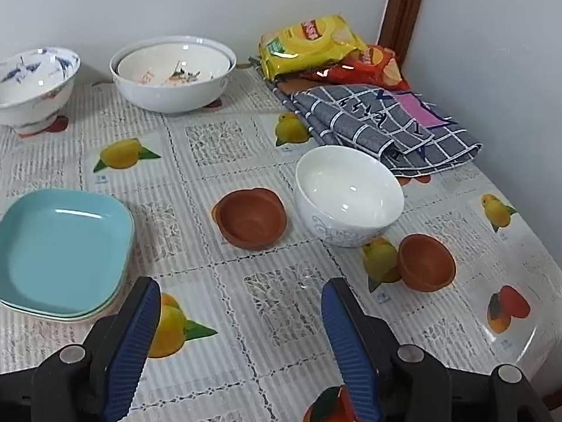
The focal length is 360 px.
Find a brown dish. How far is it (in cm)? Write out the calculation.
Location: (251, 217)
Edges: (222, 235), (281, 202)
Size in pixels = sqrt((281 - 222)^2 + (235 - 202)^2) = 68 px
True size: about 7.1 cm
Distance = focal length * true size / size in pixels = 360 * 7.1 / 68 = 37.6 cm
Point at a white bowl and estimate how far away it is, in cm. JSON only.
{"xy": [347, 194], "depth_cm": 40.0}
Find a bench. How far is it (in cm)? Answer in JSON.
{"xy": [189, 377], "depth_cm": 26.3}
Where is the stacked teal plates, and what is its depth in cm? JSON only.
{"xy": [58, 249], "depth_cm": 31.7}
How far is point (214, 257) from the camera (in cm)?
35.1
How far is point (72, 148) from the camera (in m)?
0.444
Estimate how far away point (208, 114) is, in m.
0.524
